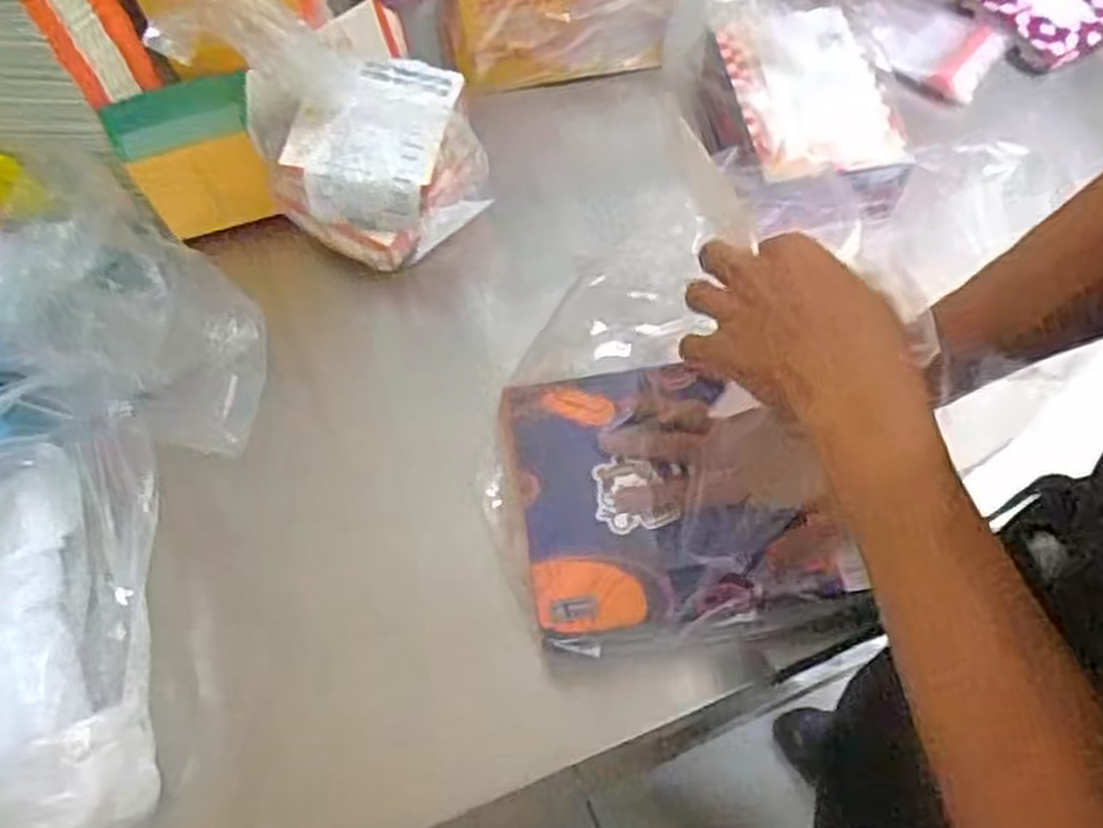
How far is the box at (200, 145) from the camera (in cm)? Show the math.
Edge pixels: (169, 84), (210, 234)
True size ≈ 11.4 cm
Apparent size = √((210 - 169)² + (234 - 84)²) = 156 px
Focal length ≈ 920 px
Depth = focal length × true size / apparent size = 920 × 11.4 / 156 = 67.2 cm
